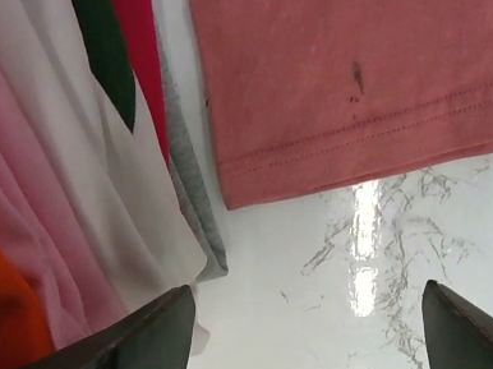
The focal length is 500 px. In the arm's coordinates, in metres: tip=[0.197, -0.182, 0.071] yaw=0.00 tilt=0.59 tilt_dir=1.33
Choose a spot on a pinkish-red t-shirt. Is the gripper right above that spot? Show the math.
Pinkish-red t-shirt: at (371, 52)
Going straight down, the gripper lands at: (282, 236)
Error right in the image: about 0.034 m
Error up in the image: about 0.072 m
Image right, in the arm's axes = (cos(yaw), sin(yaw)) = (cos(0.00), sin(0.00)) = (1.000, 0.000)
Image up, in the arm's axes = (-sin(yaw), cos(yaw)) = (0.000, 1.000)
Move = error right * image right + error up * image up = 0.034 * (1.000, 0.000) + 0.072 * (0.000, 1.000) = (0.034, 0.072) m
New position = tip + move = (0.197, -0.182) + (0.034, 0.072) = (0.231, -0.110) m
Distance to move = sqrt(0.034^2 + 0.072^2) = 0.080 m
Lined up (within 0.02 m)? 0.080 >= 0.02, so no
